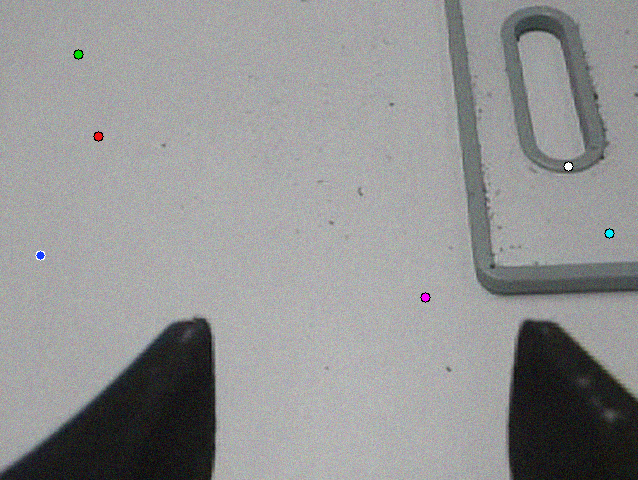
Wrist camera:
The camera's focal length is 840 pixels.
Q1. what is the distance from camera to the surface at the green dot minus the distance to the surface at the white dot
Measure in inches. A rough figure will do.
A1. 3

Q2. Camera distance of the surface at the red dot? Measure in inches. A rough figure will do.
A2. 17

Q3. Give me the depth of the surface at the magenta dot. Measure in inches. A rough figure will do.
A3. 15

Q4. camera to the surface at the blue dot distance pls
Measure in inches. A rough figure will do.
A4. 16

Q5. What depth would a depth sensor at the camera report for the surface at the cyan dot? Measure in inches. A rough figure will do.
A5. 15

